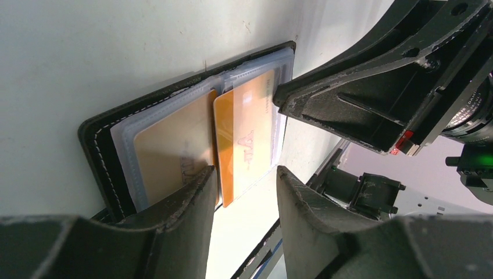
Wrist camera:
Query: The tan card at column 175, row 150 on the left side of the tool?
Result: yes
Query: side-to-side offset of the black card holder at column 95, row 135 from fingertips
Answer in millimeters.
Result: left 50
